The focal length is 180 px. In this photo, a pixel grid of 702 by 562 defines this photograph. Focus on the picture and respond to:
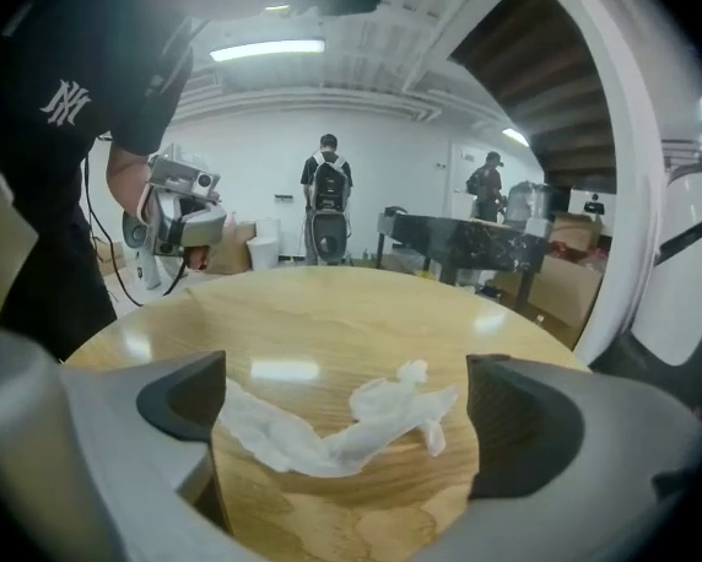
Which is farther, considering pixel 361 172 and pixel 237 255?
pixel 361 172

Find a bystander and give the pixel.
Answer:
[328,196]

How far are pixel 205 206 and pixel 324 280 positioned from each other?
0.230m

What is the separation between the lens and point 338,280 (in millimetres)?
353

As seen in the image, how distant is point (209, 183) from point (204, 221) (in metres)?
0.089

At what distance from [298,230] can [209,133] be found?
7.912 ft

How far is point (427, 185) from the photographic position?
275.5cm

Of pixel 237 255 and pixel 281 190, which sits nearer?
pixel 237 255

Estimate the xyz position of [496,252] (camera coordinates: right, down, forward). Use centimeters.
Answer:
(48.6, -8.9, 53.3)

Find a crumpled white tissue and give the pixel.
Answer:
[322, 448]

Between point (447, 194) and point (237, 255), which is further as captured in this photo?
point (447, 194)

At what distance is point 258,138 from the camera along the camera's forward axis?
7.443ft

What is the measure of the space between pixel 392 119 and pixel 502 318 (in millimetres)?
3378

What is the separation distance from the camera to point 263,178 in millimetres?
2503

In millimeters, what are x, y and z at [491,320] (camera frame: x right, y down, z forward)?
(205, 60, 237)

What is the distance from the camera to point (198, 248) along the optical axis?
6.65 inches

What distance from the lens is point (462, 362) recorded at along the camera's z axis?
0.558ft

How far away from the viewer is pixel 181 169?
157 millimetres

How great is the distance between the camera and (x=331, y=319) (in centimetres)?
23.3
